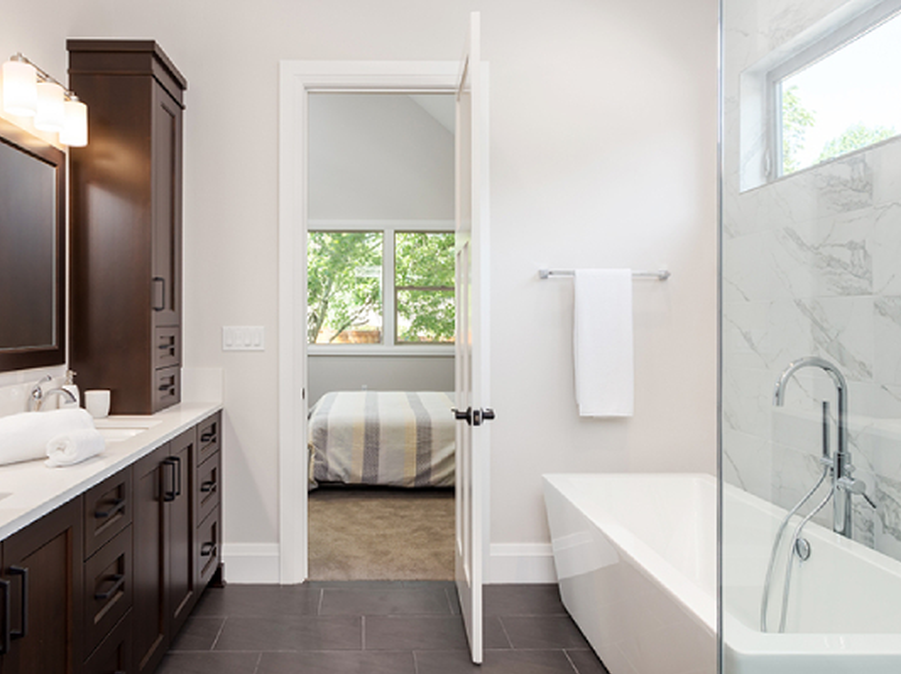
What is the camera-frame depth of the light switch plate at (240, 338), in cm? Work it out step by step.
Opposite edges: (221, 338), (265, 339)
Physical size across the view ≈ 18.7 cm
Apparent size = √((265 − 221)² + (339 − 338)²) = 44 px
Focal length ≈ 630 px
Distance from the camera = focal length × physical size / apparent size = 630 × 18.7 / 44 = 267.8 cm
